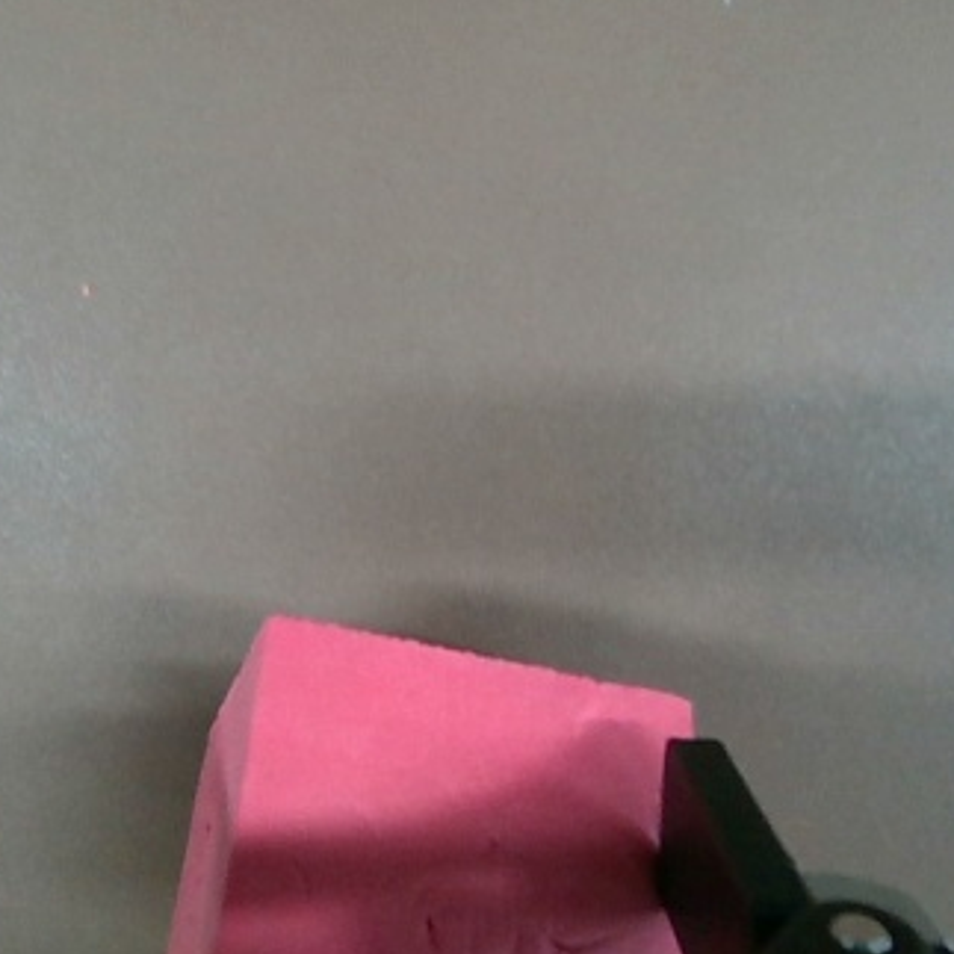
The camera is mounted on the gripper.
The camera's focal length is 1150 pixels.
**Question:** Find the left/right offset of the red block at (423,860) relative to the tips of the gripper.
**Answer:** Right by 1.5 centimeters.

